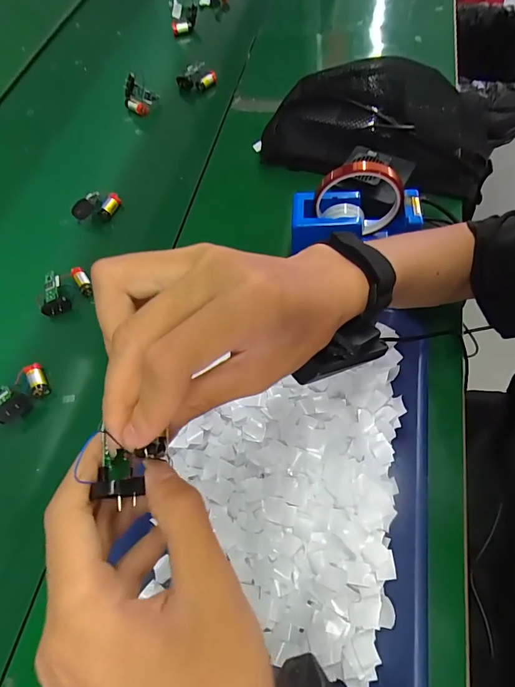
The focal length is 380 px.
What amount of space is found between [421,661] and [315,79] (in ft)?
1.946

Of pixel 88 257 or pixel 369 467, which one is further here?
pixel 88 257

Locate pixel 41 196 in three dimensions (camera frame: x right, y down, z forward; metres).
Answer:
(-0.316, -0.215, 0.557)

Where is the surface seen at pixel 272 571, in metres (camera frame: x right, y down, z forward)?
(0.012, 0.182, 0.305)

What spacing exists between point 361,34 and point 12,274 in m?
0.702

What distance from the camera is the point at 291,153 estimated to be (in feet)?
1.644

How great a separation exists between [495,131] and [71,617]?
1234mm

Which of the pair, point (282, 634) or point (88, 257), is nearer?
point (282, 634)

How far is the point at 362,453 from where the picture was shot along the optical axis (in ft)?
1.094

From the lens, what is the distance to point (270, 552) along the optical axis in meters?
0.309

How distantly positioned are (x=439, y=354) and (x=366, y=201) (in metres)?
0.190

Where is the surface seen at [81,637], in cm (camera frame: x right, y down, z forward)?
(-5.5, 9.2, 11.8)

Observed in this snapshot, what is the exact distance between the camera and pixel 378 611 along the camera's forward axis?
28.3 cm

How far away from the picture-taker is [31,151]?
24.14 inches

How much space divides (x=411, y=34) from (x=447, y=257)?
0.694 m

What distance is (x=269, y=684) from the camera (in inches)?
5.21

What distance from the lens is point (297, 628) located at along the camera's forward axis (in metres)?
0.290

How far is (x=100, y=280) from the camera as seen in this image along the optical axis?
15.5 cm

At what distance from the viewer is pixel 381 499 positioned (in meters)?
0.314

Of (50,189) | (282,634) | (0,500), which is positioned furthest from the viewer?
(50,189)

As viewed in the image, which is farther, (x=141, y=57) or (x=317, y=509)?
(x=141, y=57)

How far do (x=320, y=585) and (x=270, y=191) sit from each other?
0.490 meters

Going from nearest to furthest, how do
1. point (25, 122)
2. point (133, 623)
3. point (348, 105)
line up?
point (133, 623) < point (348, 105) < point (25, 122)
